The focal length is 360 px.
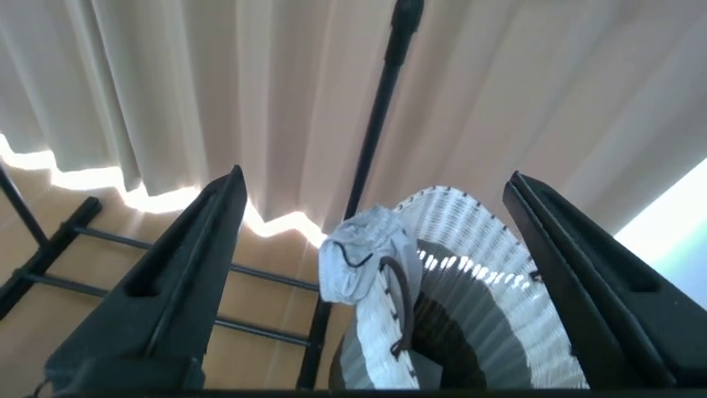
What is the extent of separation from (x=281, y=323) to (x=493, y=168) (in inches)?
27.30

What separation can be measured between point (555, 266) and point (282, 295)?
860 mm

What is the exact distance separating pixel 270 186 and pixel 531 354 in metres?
0.752

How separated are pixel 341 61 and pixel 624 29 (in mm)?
570

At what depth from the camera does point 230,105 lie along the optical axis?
0.852 meters

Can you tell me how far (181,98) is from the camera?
2.780 feet

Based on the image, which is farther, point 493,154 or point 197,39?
point 493,154

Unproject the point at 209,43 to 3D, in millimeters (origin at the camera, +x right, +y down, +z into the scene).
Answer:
(-288, -319, 726)

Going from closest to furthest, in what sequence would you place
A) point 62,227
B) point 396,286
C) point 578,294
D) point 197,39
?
1. point 578,294
2. point 396,286
3. point 197,39
4. point 62,227

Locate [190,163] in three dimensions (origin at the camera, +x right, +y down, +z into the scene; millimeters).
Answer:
(-449, -105, 1004)

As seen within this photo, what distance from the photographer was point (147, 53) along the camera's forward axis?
2.510ft

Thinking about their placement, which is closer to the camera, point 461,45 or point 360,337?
point 360,337

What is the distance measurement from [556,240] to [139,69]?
2.936 ft

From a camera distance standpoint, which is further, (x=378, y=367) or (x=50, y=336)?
(x=50, y=336)

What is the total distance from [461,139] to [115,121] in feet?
2.883

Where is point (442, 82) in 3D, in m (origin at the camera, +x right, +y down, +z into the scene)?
(0.205, -0.265, 0.807)

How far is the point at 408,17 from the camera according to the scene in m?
0.406

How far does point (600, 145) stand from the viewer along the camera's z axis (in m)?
0.856

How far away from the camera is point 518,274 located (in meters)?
0.645

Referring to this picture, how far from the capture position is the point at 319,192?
106.8cm

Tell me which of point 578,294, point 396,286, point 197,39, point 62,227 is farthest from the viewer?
point 62,227

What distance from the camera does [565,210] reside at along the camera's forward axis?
15.0 centimetres

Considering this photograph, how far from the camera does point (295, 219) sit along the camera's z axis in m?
1.095
